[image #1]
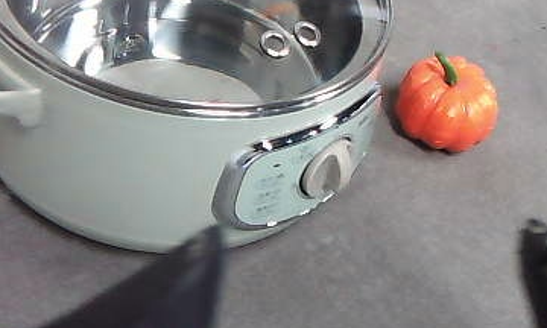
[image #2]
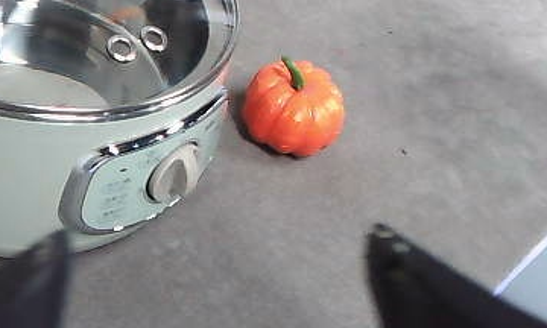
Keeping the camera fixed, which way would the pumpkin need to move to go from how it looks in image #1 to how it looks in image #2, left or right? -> left
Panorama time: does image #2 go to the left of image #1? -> no
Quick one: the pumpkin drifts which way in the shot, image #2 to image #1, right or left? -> right
